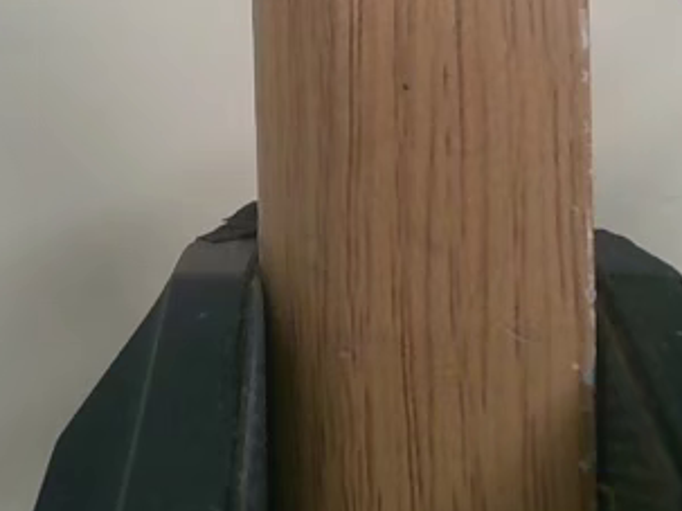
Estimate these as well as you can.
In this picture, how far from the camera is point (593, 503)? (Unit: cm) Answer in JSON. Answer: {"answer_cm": 7.6}
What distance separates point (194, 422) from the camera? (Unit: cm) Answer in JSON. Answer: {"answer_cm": 6.8}
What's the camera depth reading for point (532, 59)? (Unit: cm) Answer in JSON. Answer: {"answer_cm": 7.3}
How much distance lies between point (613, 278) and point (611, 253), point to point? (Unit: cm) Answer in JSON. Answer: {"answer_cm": 0.5}
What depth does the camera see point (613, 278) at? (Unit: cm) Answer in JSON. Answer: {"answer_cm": 8.2}
